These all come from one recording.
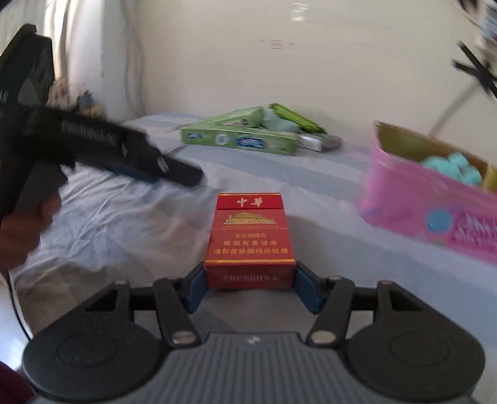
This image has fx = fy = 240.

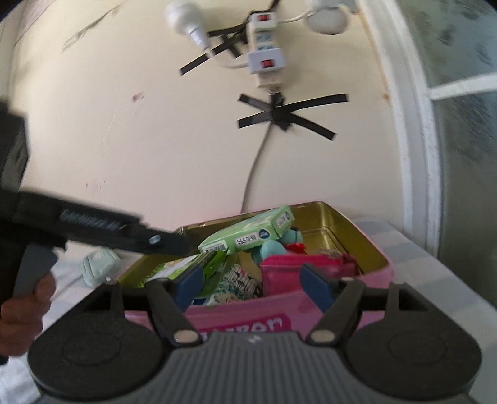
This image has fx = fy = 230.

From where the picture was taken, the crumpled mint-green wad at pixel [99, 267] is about 39.8 cm away.
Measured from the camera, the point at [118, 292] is 7.5 cm away.
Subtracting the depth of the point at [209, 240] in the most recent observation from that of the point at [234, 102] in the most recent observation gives 9.9 cm.
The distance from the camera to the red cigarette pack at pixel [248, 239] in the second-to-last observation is 13.1 cm.
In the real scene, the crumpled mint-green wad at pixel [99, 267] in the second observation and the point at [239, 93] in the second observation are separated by 45.8 cm, point to point.
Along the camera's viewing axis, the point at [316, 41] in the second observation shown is 36.0 cm out.
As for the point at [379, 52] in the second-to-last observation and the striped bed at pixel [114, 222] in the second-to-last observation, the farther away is the point at [379, 52] in the second-to-last observation.
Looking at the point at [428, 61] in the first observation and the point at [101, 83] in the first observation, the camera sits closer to the point at [428, 61] in the first observation.
